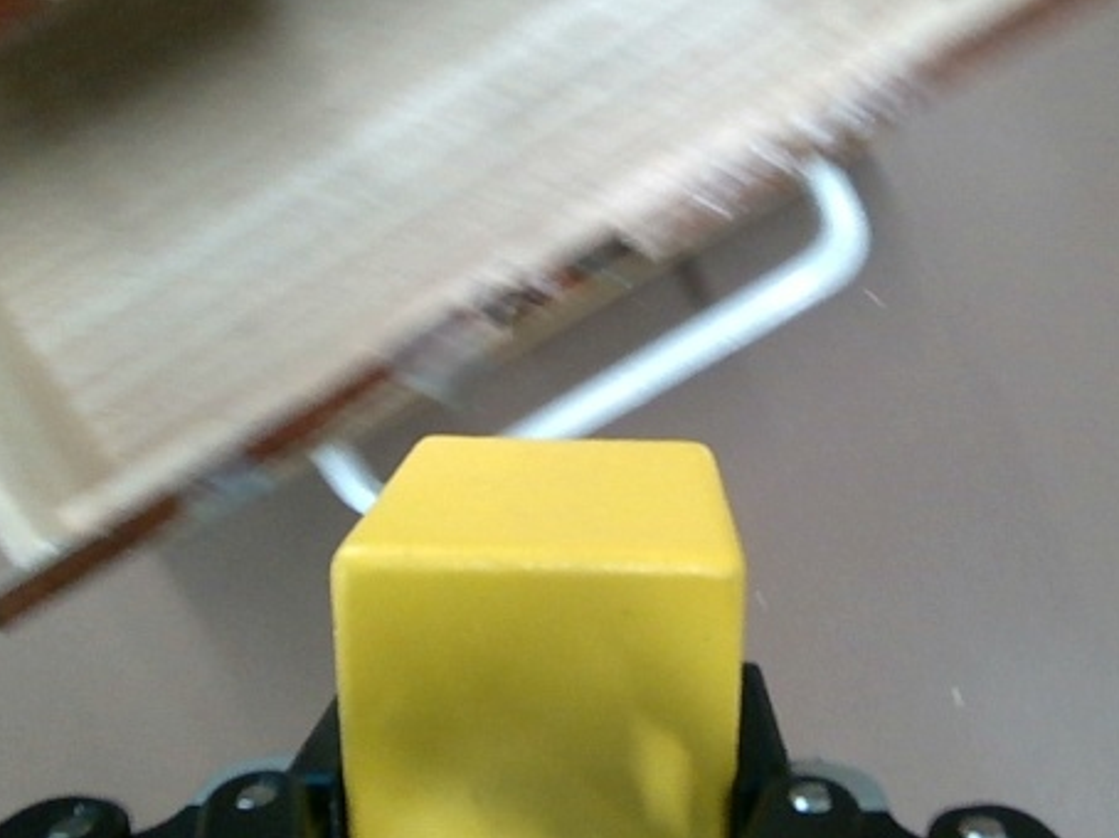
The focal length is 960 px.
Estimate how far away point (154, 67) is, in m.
0.286
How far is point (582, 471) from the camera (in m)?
0.149
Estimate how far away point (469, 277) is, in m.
0.296
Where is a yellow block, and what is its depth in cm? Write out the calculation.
Position in the image: (536, 597)
Opposite edges: (338, 672), (738, 672)
Size in the image = 738 - 338 = 400 px
Actual size ≈ 5.0 cm
Depth = focal length × actual size / size in the image = 960 × 5.0 / 400 = 12.0 cm
